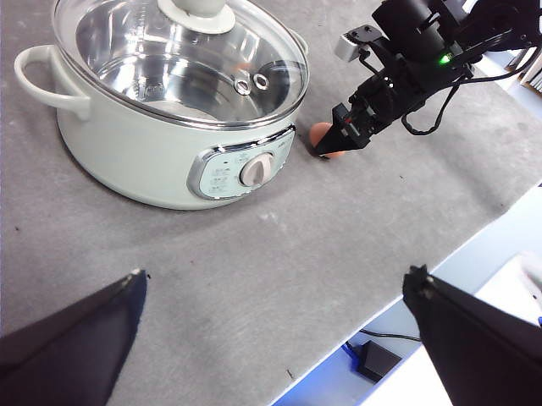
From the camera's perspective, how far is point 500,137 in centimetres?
75.5

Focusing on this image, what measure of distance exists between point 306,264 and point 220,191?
0.438ft

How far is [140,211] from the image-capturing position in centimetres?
40.0

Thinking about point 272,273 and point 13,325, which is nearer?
point 13,325

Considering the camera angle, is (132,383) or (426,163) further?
(426,163)

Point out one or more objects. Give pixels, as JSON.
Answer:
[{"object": "black plug", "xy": [373, 363]}]

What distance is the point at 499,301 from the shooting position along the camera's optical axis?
1.583 feet

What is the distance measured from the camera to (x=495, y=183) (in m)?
0.653

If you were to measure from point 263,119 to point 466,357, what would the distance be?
27.3cm

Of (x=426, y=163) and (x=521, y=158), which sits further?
(x=521, y=158)

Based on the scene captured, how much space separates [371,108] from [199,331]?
312mm

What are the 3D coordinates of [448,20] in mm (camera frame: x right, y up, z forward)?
(164, 176, 370)

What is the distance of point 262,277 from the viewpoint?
0.403 meters

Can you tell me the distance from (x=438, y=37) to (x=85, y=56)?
13.08 inches

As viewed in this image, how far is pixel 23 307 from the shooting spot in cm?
31.3

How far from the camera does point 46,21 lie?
0.525m

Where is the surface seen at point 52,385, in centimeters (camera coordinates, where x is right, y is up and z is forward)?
(-4.9, -4.0, 8.4)

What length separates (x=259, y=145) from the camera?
1.139 ft
